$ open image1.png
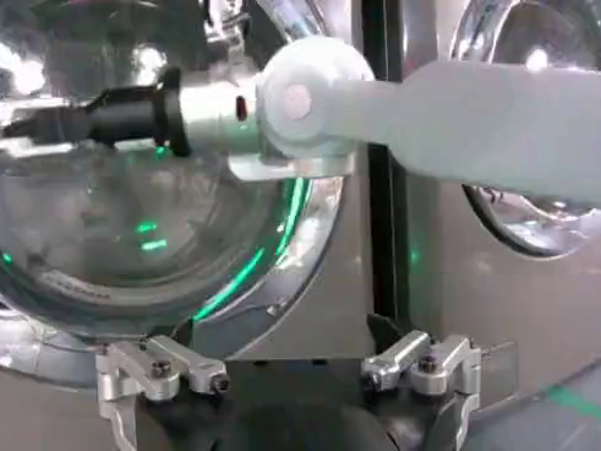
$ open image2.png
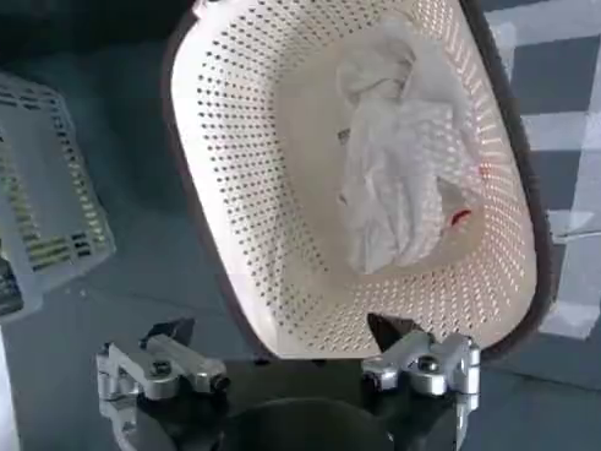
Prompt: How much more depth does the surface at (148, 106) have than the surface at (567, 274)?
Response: roughly 12.2 cm

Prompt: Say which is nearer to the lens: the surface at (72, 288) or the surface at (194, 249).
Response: the surface at (194, 249)

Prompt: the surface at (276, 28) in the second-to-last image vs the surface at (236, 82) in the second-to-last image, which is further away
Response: the surface at (276, 28) in the second-to-last image

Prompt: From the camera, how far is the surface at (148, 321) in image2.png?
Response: roughly 58.6 cm

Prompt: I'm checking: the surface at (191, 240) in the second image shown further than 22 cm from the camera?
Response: yes

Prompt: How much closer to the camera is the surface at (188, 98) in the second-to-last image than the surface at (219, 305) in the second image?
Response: 25.6 cm

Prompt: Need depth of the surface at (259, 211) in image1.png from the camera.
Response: roughly 40.1 cm

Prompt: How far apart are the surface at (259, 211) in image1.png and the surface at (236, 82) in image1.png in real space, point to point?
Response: roughly 15.4 cm

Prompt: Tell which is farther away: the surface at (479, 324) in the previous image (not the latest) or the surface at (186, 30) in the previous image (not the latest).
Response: the surface at (479, 324) in the previous image (not the latest)

